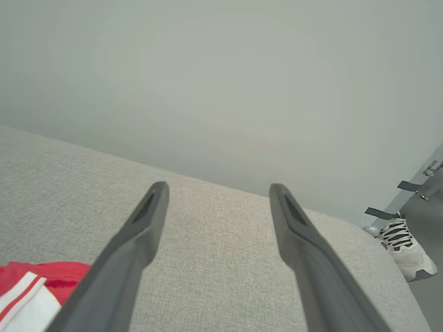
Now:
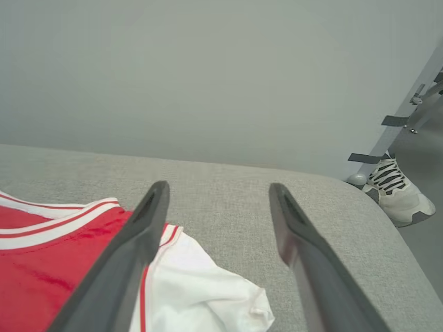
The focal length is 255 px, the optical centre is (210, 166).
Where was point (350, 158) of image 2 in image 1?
[367, 211]
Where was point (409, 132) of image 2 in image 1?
[419, 198]
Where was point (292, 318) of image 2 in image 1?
hidden
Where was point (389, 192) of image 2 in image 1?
[397, 248]
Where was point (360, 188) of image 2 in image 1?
[374, 237]
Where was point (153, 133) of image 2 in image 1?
[202, 160]
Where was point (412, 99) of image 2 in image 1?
[425, 171]
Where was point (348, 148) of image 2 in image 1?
[366, 202]
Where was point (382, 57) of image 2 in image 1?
[404, 134]
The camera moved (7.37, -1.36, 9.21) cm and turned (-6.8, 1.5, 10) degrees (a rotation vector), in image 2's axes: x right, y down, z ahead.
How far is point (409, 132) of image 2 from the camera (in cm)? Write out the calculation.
Match in image 1: (419, 198)
Lens distortion: too large to triangulate
Depth by eye ≈ 129.6 cm
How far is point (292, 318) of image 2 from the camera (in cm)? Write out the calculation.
Match in image 1: hidden, so can't triangulate
Depth by eye ≈ 20.4 cm
